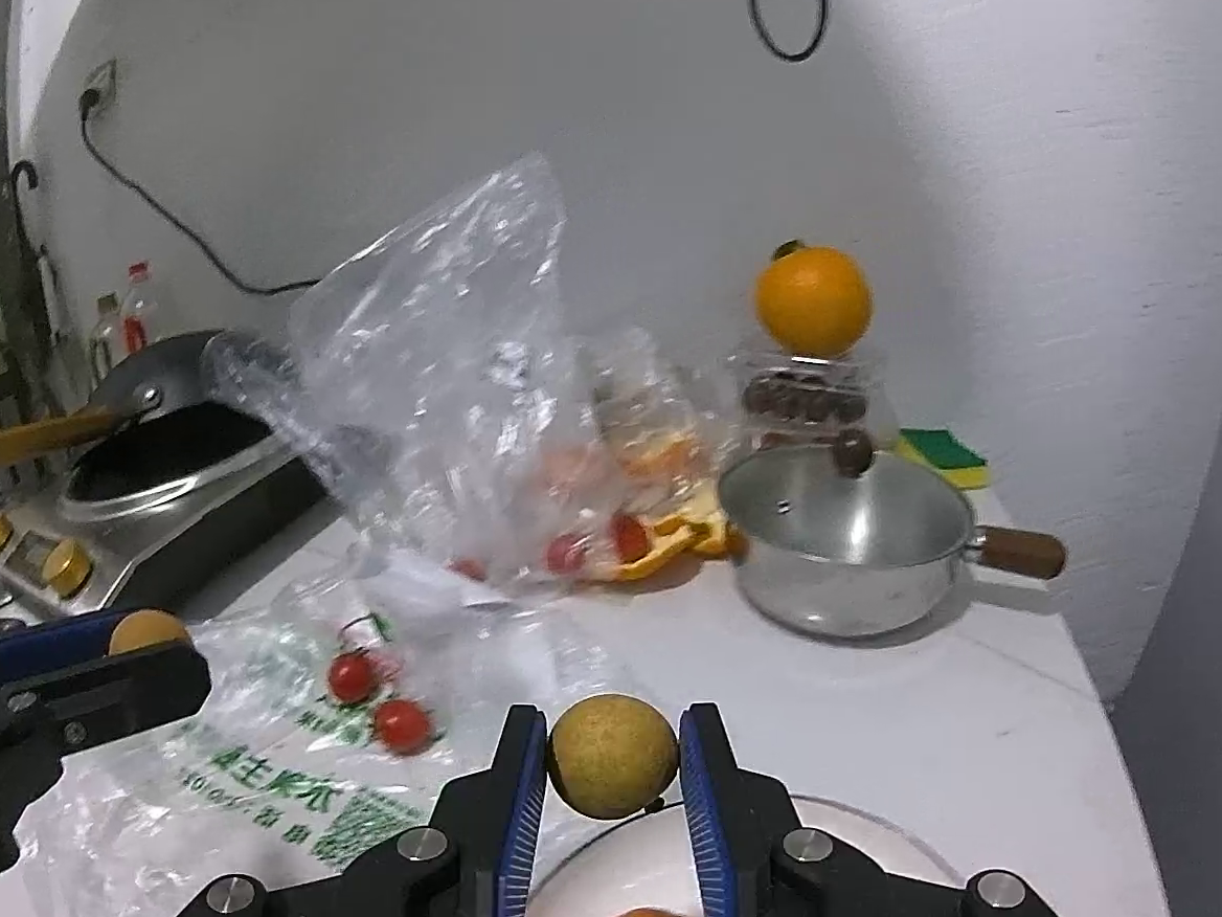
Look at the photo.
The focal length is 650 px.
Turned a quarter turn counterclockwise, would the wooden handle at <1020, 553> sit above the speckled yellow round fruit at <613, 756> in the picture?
Yes

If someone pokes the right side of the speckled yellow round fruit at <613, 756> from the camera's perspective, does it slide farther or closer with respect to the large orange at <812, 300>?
Farther

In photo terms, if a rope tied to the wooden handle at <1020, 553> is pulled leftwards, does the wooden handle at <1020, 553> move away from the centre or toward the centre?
Toward the centre

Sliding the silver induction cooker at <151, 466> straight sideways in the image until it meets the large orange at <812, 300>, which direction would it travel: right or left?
Right

